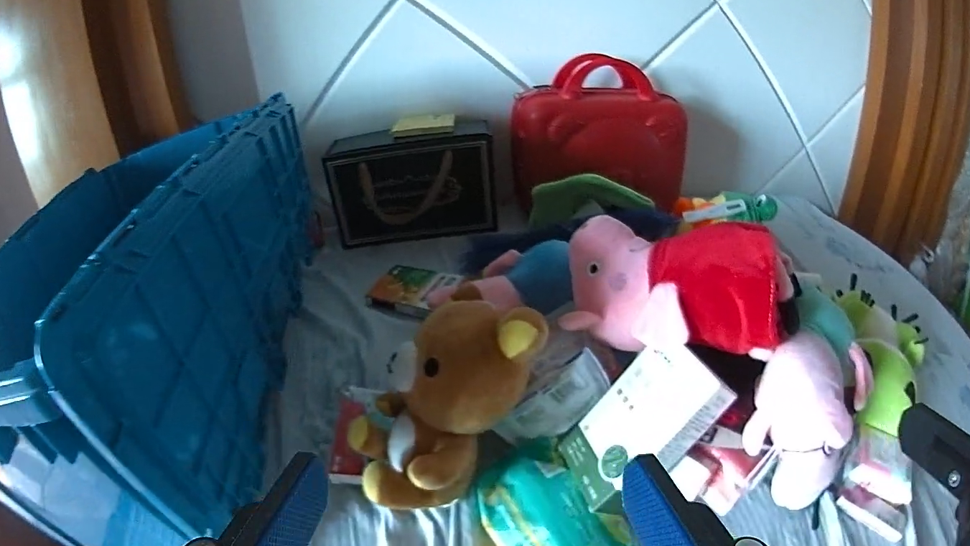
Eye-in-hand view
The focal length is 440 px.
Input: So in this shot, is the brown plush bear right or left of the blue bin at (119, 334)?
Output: right
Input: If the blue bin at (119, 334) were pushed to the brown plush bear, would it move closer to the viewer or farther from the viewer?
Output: farther
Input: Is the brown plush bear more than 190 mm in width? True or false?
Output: false
